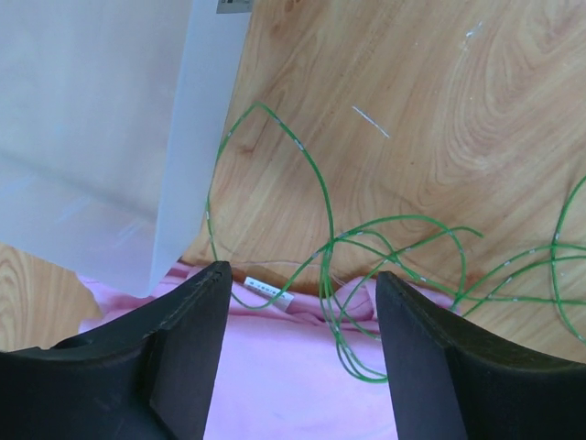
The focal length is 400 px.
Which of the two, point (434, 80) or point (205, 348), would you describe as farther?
point (434, 80)

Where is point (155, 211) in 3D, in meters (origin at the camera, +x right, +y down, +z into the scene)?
(-0.082, -0.005, 0.239)

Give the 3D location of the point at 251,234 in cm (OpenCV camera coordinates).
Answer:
(-2.4, 0.8, 23.3)

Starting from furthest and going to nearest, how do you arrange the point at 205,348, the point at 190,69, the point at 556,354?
the point at 556,354 → the point at 190,69 → the point at 205,348

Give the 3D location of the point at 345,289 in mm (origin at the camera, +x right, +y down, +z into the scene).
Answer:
(30, 40, 227)

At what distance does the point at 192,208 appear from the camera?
0.684 ft

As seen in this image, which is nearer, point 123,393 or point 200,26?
point 123,393

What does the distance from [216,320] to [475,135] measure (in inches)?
5.48

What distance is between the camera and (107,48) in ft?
0.647

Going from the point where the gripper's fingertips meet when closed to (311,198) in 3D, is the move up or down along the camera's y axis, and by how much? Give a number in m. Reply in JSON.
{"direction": "up", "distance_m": 0.032}

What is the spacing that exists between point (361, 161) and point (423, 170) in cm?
3.1

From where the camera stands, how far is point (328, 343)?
0.223 metres

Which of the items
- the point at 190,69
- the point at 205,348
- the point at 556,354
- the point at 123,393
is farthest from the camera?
the point at 556,354

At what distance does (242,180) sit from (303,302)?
8.1 centimetres

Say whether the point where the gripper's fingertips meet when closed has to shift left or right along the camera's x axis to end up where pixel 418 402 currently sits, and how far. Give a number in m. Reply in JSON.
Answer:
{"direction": "right", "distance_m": 0.025}

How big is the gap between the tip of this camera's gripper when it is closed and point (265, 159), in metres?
0.080

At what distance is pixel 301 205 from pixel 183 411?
13.6cm

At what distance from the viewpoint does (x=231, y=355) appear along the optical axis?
24.6 cm

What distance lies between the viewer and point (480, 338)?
81 mm

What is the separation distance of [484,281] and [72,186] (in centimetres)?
24.7

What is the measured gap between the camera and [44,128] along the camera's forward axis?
0.228 m

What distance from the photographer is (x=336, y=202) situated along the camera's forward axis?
0.210 meters

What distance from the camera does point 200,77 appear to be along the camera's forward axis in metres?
0.151

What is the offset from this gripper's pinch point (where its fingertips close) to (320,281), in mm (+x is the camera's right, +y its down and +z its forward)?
(12, 17, 85)

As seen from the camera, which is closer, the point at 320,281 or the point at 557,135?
the point at 557,135

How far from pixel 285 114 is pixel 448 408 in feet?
0.504

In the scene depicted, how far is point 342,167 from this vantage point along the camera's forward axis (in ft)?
0.658
